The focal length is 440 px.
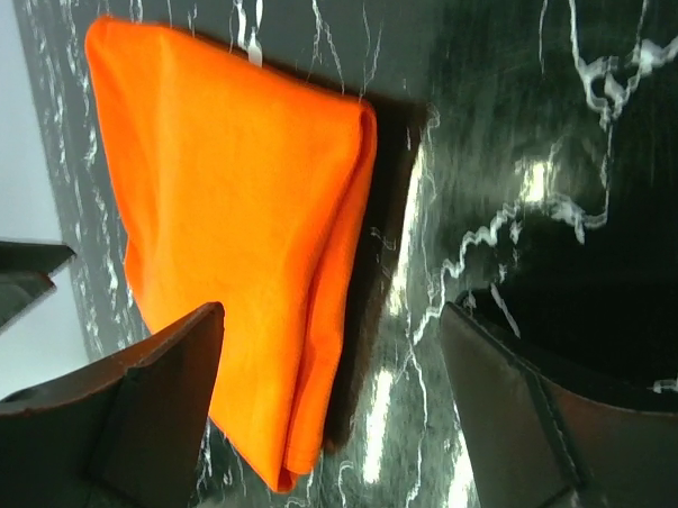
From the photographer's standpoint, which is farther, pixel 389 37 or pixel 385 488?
pixel 385 488

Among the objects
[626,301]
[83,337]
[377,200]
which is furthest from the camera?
[83,337]

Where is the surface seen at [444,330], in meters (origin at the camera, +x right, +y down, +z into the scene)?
(0.035, 0.026, 0.147)

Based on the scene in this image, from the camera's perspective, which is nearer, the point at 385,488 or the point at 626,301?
the point at 626,301

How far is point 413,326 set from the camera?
16.7 centimetres

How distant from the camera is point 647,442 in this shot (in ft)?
0.17

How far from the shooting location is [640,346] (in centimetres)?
11.0

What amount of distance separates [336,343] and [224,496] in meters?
0.28

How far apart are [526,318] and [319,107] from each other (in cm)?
9.4

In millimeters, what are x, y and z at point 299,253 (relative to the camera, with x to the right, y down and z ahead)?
(-15, 0, 166)

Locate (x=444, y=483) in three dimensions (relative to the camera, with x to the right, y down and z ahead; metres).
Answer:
(0.042, 0.092, 0.174)

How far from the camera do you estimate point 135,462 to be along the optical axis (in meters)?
0.08

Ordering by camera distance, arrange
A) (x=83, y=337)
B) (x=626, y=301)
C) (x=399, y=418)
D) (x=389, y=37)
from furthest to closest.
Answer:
(x=83, y=337)
(x=399, y=418)
(x=389, y=37)
(x=626, y=301)

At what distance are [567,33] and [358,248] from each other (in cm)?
10.2

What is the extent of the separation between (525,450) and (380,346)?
0.328ft

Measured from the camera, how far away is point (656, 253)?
0.10m

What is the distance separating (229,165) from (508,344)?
0.14 m

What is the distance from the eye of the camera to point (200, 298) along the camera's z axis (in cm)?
23.4

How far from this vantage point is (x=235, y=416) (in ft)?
0.77

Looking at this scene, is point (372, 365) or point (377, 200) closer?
point (377, 200)

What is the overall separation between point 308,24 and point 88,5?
271mm

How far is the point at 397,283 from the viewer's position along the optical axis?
0.17m

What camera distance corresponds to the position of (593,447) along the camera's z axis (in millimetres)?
63
